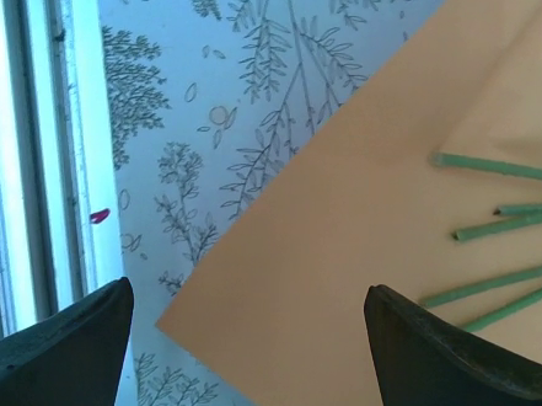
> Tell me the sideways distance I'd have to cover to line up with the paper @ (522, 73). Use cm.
13.2 centimetres to the right
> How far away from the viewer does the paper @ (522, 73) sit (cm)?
23.3 centimetres
